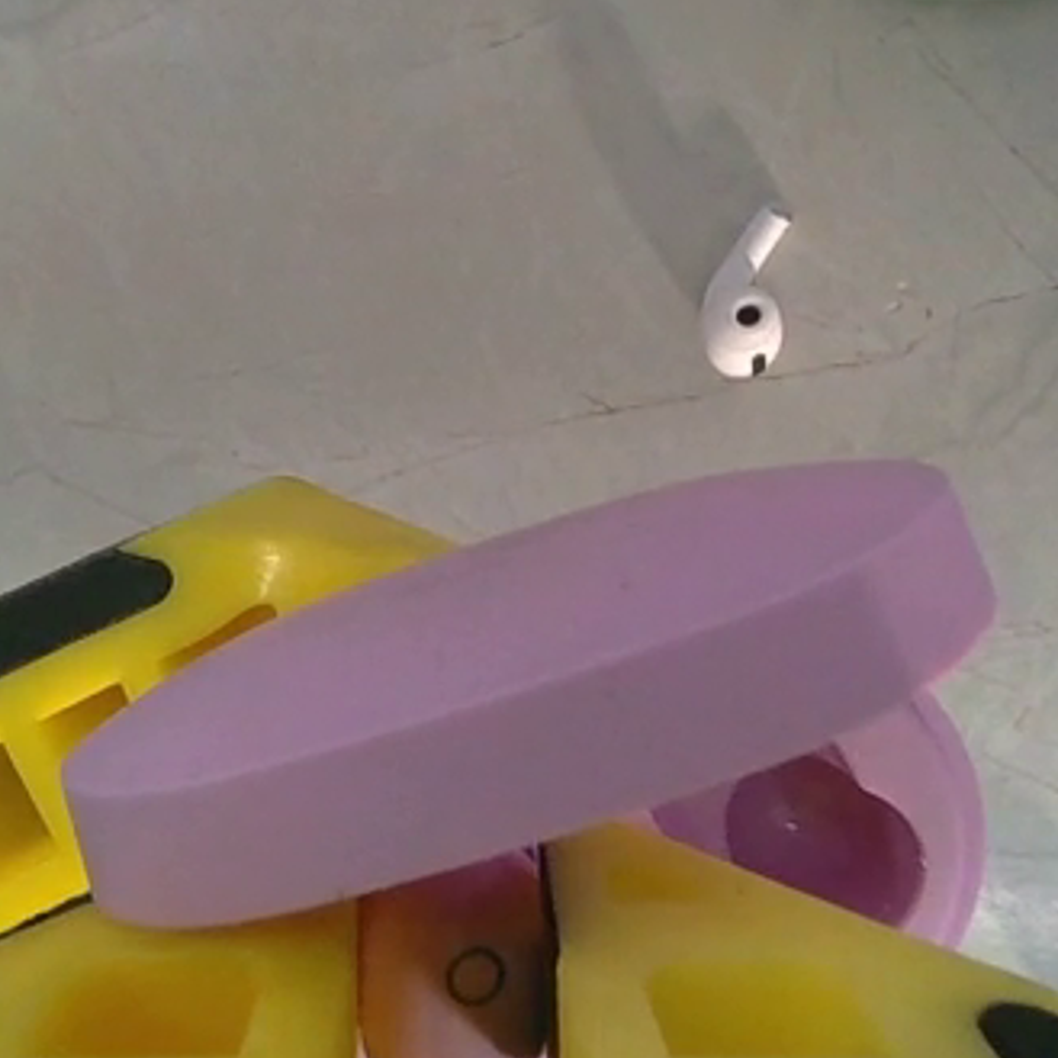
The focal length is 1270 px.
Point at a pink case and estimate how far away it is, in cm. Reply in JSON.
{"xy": [545, 657], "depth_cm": 6.6}
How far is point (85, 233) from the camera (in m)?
0.327
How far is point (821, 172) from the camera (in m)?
0.236
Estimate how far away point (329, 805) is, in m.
0.067
